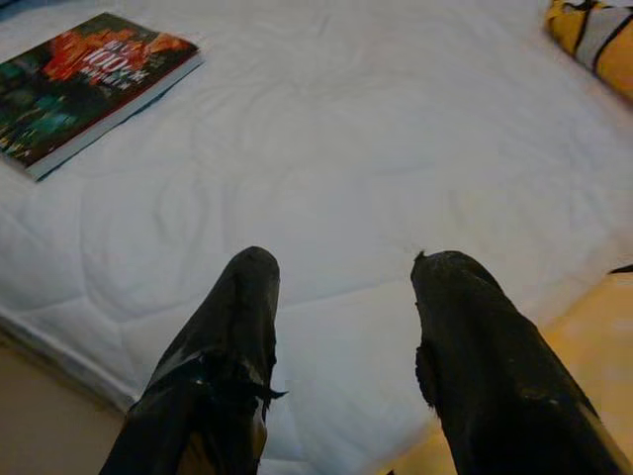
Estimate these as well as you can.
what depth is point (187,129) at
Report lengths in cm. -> The estimated depth of point (187,129) from the camera is 34.8 cm.
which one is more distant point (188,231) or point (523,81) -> Between point (188,231) and point (523,81), the one lying at greater depth is point (523,81).
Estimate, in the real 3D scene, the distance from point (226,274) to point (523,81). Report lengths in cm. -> The 3D distance between point (226,274) and point (523,81) comes to 41.4 cm.
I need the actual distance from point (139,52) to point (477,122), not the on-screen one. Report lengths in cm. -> The Euclidean distance from point (139,52) to point (477,122) measures 33.8 cm.
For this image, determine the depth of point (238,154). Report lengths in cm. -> In this image, the depth of point (238,154) is roughly 32.9 cm.
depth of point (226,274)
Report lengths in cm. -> The distance from the camera to point (226,274) is 8.6 cm.
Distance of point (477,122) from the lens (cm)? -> Point (477,122) appears at a camera distance of 35.4 cm.
